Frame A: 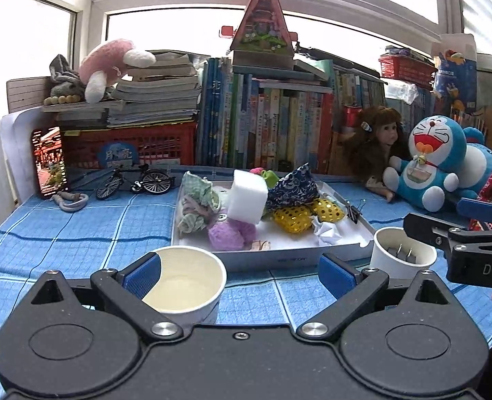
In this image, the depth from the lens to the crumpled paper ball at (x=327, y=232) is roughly 360 mm.
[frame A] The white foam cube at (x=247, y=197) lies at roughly 347 mm from the camera.
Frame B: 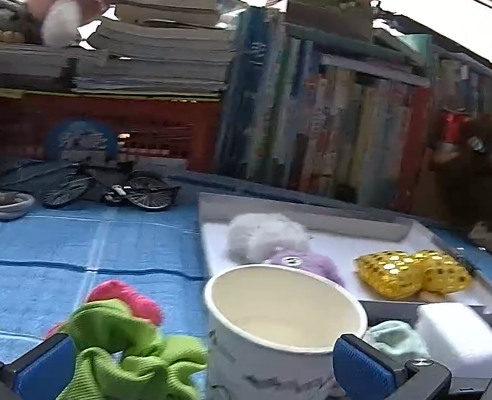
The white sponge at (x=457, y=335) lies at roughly 247 mm from the camera.
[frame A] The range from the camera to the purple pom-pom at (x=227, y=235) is 340 mm.
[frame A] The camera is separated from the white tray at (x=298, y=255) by 317 mm.
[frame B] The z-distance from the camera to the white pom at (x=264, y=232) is 403 mm.
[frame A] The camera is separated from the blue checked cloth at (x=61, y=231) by 344 mm.
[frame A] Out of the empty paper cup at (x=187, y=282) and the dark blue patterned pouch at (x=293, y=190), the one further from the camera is the dark blue patterned pouch.
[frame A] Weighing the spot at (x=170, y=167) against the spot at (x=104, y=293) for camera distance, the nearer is the spot at (x=104, y=293).
